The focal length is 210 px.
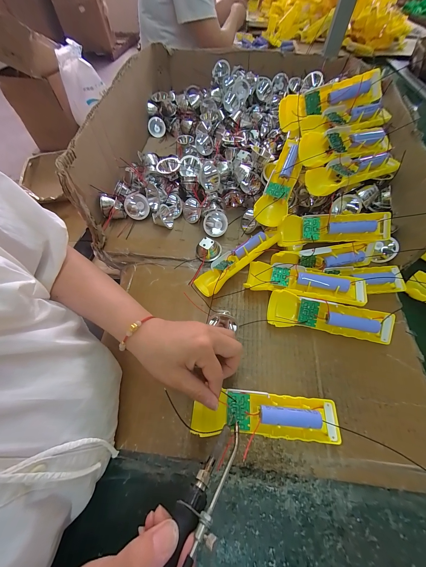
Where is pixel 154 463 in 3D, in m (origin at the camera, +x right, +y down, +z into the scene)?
(-0.065, 0.200, 0.237)

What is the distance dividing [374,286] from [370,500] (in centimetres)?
24.7

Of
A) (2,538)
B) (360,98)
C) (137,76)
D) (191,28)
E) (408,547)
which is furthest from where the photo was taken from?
(191,28)

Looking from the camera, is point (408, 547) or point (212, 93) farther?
point (212, 93)

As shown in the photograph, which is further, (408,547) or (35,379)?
(408,547)

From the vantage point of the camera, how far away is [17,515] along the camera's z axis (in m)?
0.14

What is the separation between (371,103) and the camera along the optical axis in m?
0.32

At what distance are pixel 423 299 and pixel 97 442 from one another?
44.2cm

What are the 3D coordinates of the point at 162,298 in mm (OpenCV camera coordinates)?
(-82, 25, 343)

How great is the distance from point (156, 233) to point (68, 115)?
1.23 meters

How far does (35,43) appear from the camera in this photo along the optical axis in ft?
2.72

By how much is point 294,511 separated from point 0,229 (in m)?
0.38

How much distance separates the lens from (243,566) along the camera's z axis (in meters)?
0.20

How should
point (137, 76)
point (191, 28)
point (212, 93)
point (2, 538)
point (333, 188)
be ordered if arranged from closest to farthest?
point (2, 538)
point (333, 188)
point (137, 76)
point (212, 93)
point (191, 28)

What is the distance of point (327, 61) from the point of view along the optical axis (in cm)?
45.7

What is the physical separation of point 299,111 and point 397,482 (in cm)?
50.2

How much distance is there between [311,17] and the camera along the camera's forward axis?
770 mm

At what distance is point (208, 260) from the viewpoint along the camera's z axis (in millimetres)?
354

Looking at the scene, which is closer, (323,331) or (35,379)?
(35,379)

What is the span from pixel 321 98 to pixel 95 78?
1200 millimetres

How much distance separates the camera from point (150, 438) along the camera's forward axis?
24.4 centimetres

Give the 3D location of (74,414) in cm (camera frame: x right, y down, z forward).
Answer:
(-12.1, 11.4, 18.6)

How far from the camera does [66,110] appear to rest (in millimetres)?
1076
